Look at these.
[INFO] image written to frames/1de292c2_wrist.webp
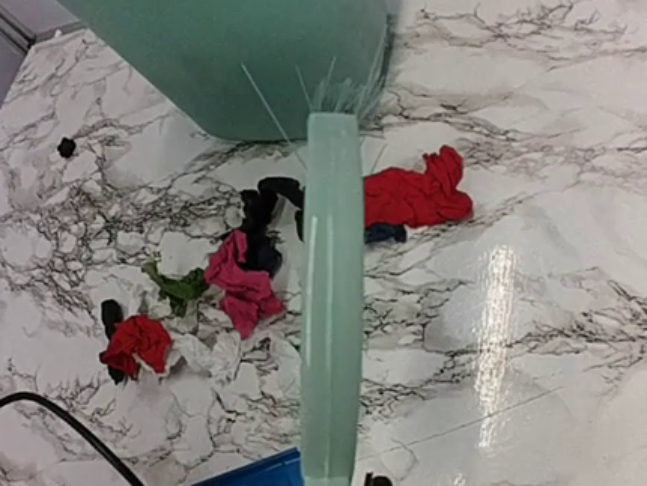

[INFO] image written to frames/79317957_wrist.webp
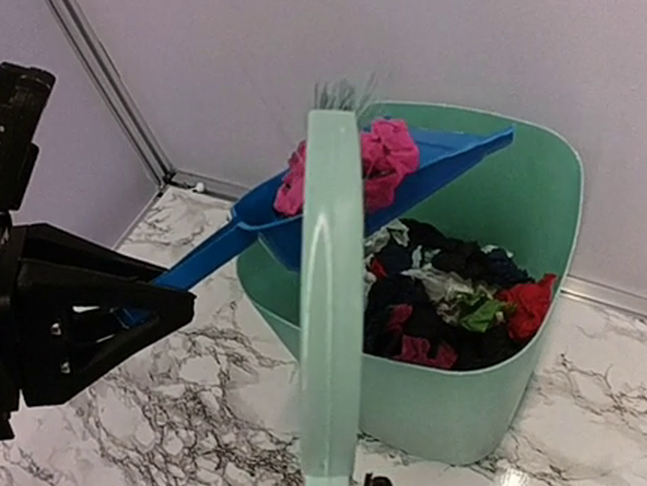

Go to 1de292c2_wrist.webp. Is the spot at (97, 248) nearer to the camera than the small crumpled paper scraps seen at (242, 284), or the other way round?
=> small crumpled paper scraps seen at (242, 284)
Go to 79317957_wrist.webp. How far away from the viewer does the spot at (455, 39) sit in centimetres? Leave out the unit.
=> 41.7
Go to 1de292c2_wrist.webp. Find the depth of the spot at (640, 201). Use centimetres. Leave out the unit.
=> 33.5
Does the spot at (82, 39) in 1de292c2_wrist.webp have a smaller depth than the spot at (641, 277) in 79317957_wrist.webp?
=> No
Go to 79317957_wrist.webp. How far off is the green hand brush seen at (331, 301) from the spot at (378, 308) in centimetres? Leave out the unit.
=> 34.4
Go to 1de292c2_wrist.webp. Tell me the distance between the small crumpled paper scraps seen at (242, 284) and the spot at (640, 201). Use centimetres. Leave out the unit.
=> 30.3
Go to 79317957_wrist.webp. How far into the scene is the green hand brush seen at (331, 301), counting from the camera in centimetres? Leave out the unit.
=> 7.6
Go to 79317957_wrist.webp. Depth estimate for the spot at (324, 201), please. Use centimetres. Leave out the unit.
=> 8.3
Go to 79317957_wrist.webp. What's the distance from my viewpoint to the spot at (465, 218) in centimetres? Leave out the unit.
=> 46.1
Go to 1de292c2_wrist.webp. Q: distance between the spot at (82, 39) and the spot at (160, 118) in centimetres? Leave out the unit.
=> 27.8
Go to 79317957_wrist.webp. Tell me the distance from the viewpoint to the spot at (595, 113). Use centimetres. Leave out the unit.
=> 39.6
